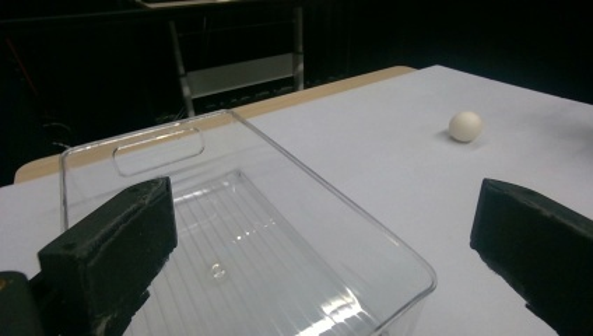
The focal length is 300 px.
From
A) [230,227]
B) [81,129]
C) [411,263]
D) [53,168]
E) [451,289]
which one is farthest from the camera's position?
[81,129]

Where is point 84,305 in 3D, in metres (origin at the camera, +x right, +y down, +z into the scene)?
(-0.039, 0.025, 0.055)

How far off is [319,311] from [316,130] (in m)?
0.288

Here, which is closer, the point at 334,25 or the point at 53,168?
the point at 53,168

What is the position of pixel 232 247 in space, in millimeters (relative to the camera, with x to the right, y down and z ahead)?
(-57, 71, 272)

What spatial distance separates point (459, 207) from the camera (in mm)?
310

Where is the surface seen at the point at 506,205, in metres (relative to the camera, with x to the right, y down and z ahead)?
(0.045, 0.008, 0.065)

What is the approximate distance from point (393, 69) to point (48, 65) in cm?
137.9

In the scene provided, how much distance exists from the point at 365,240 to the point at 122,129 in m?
1.554

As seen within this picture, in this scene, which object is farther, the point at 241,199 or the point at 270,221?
the point at 241,199

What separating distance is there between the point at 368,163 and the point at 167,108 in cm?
155.3

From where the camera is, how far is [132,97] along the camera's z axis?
1.394 metres

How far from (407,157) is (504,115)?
0.225m

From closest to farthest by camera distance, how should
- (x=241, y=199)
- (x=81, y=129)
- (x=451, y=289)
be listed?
1. (x=451, y=289)
2. (x=241, y=199)
3. (x=81, y=129)

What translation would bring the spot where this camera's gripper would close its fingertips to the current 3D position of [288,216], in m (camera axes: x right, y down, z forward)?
(-0.017, 0.040, 0.188)

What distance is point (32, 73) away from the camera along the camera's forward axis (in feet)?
4.097

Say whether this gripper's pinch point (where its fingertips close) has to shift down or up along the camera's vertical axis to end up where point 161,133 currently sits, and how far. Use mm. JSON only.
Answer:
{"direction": "up", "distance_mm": 42}

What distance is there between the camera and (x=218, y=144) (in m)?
0.348

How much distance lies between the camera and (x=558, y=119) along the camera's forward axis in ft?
1.536

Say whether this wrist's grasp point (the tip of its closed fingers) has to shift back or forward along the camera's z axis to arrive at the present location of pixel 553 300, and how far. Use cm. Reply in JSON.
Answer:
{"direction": "back", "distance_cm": 5.8}

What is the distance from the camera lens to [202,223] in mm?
299

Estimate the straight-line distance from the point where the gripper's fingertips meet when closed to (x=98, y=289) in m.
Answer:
0.075

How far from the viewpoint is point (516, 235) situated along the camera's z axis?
62 millimetres

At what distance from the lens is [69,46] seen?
1.206m

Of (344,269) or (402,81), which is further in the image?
(402,81)

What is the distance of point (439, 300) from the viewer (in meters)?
0.227

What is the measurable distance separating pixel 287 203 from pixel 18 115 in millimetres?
1287
